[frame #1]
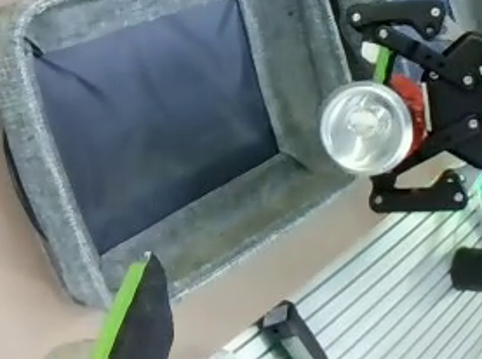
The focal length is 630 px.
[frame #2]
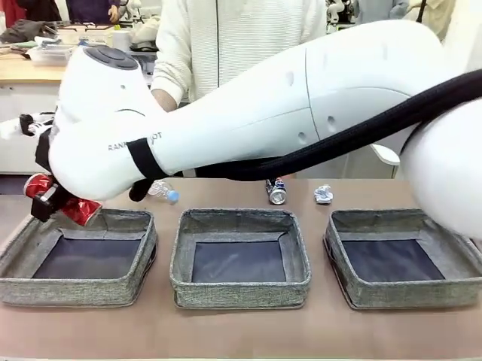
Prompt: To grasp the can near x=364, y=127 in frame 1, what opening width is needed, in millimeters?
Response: approximately 49 millimeters

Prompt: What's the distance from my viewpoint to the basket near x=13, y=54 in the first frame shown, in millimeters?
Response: approximately 342 millimeters

